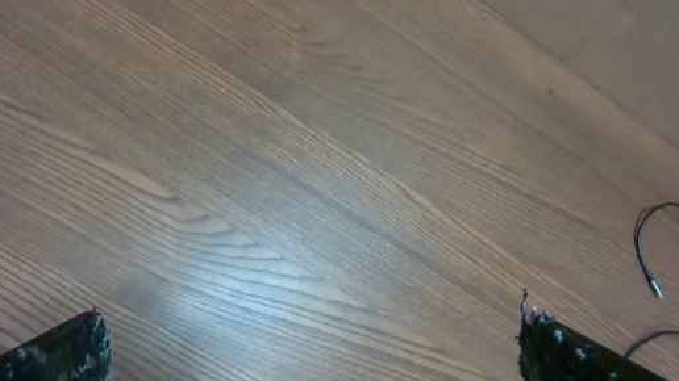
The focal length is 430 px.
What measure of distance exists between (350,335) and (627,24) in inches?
24.16

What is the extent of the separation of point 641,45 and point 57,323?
856 millimetres

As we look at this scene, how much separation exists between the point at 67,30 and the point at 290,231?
33.0cm

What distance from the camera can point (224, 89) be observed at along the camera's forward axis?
499 millimetres

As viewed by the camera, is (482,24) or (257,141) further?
(482,24)

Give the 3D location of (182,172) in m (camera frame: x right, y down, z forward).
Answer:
(-0.171, -0.020, 0.456)

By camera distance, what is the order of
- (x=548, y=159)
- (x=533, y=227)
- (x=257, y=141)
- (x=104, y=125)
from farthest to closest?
1. (x=548, y=159)
2. (x=533, y=227)
3. (x=257, y=141)
4. (x=104, y=125)

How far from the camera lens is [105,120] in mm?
439

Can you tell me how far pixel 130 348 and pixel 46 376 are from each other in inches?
14.81

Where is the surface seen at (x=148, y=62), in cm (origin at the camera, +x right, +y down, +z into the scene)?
(-21.8, -14.6, 47.2)

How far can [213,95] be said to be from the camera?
0.492 meters

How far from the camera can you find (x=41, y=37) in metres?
0.435

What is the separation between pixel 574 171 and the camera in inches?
26.99

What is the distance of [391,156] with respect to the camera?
563 millimetres

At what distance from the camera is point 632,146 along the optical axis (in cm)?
75.5

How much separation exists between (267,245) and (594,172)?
0.546 metres

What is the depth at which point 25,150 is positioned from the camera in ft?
1.325

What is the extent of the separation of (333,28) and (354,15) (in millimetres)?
43

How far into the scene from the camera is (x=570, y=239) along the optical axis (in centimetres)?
64.5

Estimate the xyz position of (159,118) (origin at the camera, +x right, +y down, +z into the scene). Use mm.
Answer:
(-199, -79, 461)

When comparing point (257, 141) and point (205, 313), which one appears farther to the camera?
point (257, 141)

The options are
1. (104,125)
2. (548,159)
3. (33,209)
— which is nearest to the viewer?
(33,209)
